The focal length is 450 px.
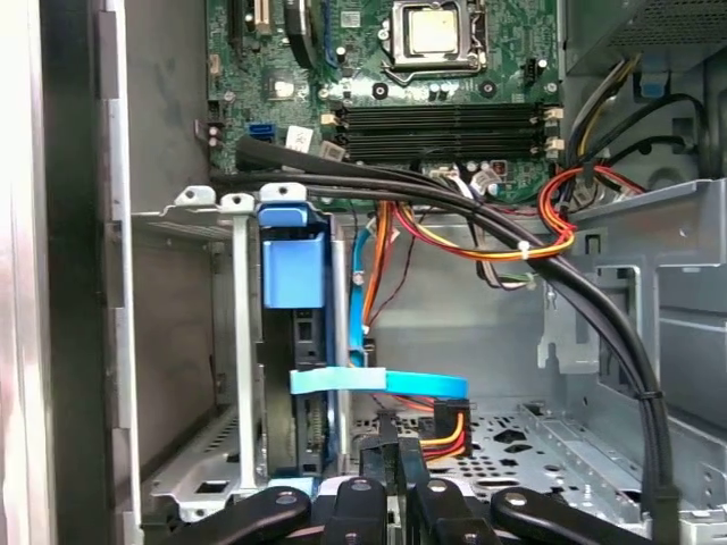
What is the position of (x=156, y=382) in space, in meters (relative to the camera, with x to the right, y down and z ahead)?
(-0.105, 0.052, 0.225)

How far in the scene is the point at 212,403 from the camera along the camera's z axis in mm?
305

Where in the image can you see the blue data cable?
[382, 384]

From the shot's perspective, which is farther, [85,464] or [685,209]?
[685,209]

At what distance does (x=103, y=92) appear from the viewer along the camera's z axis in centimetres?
16.1

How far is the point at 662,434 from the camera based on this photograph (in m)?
0.189

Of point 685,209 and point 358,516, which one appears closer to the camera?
point 358,516

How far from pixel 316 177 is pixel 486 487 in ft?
0.588

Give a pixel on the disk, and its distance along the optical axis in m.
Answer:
(278, 414), 0.178 m

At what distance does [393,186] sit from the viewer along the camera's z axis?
0.806ft

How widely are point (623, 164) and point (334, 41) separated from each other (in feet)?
0.731

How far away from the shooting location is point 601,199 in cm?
31.4

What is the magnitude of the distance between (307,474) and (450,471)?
0.302 ft

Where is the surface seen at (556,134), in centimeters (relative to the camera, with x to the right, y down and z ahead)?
(12.7, -9.5, 29.5)

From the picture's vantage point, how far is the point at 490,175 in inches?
11.67

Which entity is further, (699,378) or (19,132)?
(699,378)

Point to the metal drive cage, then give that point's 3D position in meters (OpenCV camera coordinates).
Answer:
(244,343), at (-0.047, 0.026, 0.177)

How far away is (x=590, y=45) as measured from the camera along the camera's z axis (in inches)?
11.27

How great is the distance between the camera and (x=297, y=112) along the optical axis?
312mm

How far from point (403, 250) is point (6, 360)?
23.9 centimetres
